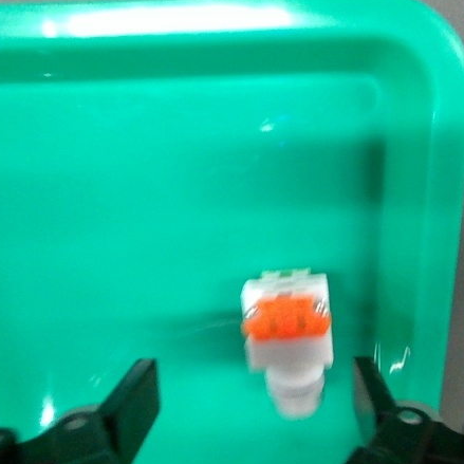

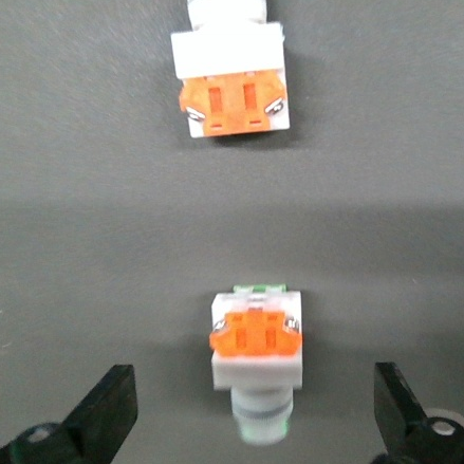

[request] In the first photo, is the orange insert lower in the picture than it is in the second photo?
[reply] yes
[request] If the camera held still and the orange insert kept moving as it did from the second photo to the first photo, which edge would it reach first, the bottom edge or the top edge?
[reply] the bottom edge
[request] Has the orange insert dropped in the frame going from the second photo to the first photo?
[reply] yes
